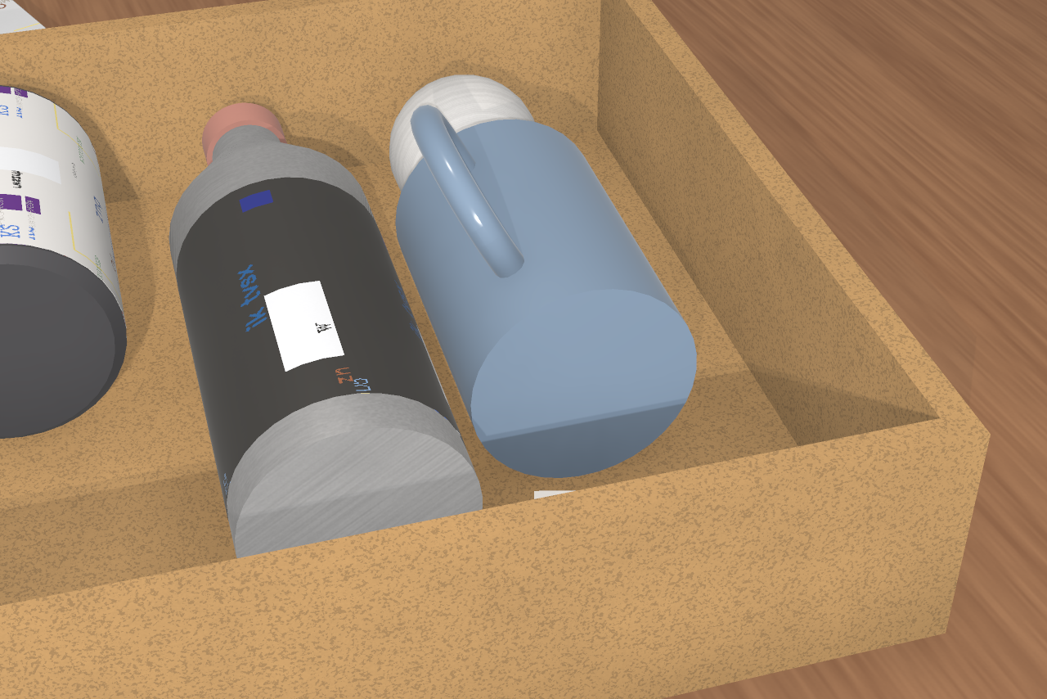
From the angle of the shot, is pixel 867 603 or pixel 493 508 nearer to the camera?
pixel 493 508

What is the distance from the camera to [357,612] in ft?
1.324

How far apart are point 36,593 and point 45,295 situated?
0.294 ft

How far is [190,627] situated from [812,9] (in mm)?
503

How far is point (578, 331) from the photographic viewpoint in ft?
1.604

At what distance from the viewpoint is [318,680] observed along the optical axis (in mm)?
414

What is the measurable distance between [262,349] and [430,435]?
60 millimetres

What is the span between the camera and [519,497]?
0.517 metres

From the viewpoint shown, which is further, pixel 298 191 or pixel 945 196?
pixel 945 196

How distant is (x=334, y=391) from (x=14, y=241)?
12.1 cm

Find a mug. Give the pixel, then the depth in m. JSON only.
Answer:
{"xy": [540, 298], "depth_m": 0.483}

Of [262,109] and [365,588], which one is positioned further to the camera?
[262,109]

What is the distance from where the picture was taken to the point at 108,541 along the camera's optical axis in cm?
50.2

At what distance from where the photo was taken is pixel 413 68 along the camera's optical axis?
0.651m

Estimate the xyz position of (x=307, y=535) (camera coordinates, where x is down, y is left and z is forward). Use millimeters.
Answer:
(51, 59, 454)

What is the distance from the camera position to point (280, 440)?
441mm

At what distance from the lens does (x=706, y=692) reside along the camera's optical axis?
45.9 cm

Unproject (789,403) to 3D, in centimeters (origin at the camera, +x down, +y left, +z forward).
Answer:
(1.8, -8.6, 53.6)
